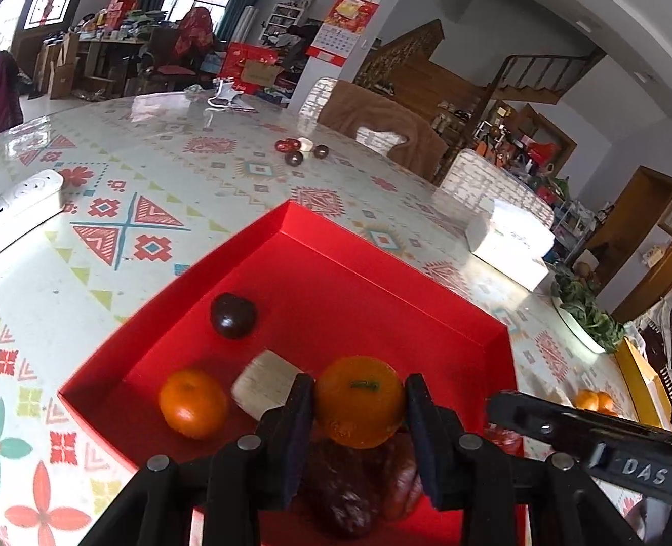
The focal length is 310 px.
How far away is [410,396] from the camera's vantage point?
0.328 ft

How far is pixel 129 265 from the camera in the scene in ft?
0.61

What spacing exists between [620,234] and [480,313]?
4031 millimetres

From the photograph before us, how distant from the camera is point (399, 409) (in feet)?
0.34

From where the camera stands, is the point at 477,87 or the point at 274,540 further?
the point at 477,87

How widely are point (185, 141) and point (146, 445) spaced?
39.5 centimetres

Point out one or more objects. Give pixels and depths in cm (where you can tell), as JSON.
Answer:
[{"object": "white power strip", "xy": [23, 198]}, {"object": "patterned tablecloth", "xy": [124, 203], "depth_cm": 23.2}, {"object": "dark round fruit", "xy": [233, 315], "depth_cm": 16.7}, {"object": "mandarin", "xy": [360, 401], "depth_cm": 10.2}, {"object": "pale cut chunk", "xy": [266, 384], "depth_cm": 13.2}, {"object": "red tray", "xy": [342, 284], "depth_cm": 26.1}]

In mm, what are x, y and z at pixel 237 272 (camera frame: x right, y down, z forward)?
(-73, -1, 221)

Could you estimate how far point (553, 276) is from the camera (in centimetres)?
58.3

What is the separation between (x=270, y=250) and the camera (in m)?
0.26

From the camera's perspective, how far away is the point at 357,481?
112 millimetres

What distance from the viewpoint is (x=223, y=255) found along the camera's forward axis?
0.19 meters

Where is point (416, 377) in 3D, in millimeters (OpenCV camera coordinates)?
(30, 39, 110)

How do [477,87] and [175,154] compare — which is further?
[477,87]

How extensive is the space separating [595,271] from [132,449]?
419.2cm

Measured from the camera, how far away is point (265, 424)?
0.291ft

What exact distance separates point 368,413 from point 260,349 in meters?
0.10

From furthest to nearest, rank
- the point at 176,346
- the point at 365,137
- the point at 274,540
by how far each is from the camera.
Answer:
the point at 365,137 → the point at 176,346 → the point at 274,540
